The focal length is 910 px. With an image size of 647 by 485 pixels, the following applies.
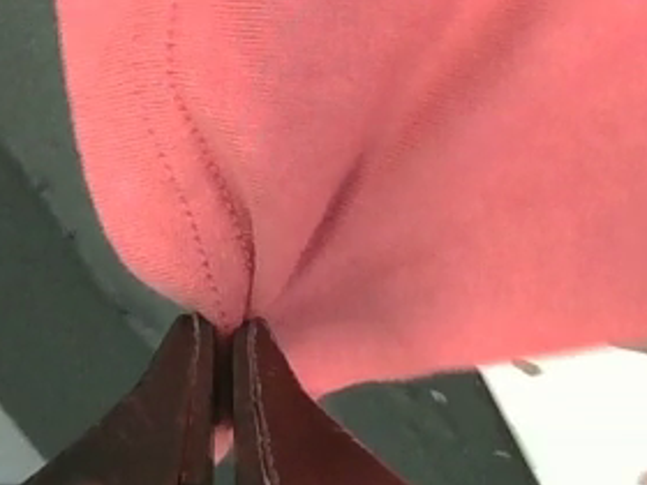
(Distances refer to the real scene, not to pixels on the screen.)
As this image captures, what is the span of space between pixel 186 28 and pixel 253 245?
36 mm

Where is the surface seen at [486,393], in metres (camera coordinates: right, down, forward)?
(0.033, 0.031, 0.194)

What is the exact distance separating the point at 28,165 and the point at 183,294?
0.05 m

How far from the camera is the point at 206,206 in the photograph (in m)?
0.14

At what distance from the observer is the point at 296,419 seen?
96 millimetres

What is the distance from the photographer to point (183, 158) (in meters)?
0.14

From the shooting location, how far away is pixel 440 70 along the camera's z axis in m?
0.15

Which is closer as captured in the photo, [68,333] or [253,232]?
[253,232]

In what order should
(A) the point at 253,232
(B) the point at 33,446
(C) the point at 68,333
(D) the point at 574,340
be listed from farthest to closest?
(B) the point at 33,446 > (C) the point at 68,333 > (D) the point at 574,340 > (A) the point at 253,232

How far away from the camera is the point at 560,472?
8.04 inches

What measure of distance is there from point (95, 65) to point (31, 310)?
0.08 metres

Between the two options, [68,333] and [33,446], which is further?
[33,446]

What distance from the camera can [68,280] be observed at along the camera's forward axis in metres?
0.19

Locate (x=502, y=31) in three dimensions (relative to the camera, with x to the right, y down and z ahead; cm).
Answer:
(2.8, -3.3, 14.5)

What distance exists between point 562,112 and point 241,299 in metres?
0.06

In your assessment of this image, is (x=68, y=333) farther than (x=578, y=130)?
Yes

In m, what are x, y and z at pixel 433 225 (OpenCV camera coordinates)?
(0.019, -0.003, 0.160)

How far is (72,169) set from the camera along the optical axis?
0.570 ft

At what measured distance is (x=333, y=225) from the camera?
0.16m

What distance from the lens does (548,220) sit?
6.38 inches

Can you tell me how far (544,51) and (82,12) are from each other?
0.07 metres

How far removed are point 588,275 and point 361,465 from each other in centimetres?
9.3

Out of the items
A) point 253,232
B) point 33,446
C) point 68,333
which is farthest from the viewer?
point 33,446
